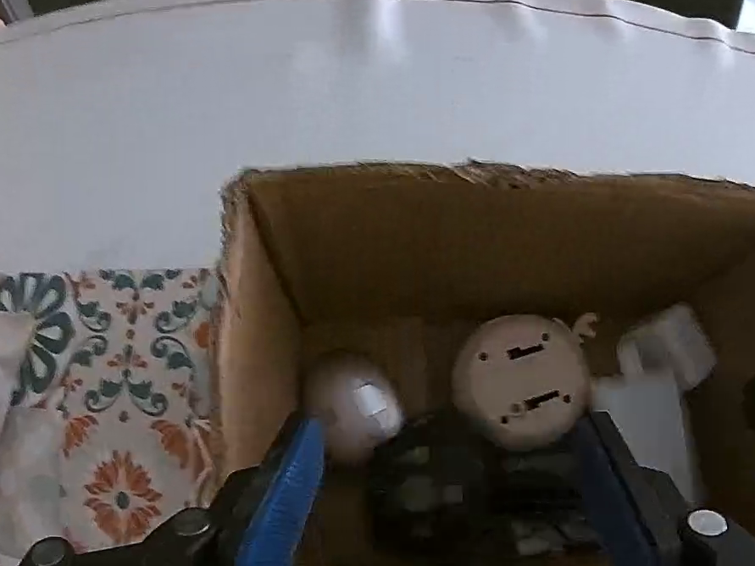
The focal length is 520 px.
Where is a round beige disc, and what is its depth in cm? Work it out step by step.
Pixel: (523, 385)
Edge pixels: (452, 382), (591, 382)
Size in pixels = 591 - 452 = 139 px
Real size ≈ 7.1 cm
Distance from the camera = focal length * real size / size in pixels = 520 * 7.1 / 139 = 26.6 cm
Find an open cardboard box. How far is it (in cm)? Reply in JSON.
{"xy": [506, 215], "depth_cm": 18.5}
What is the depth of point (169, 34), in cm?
36.3
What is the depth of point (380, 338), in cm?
28.0
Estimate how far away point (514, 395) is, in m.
0.25
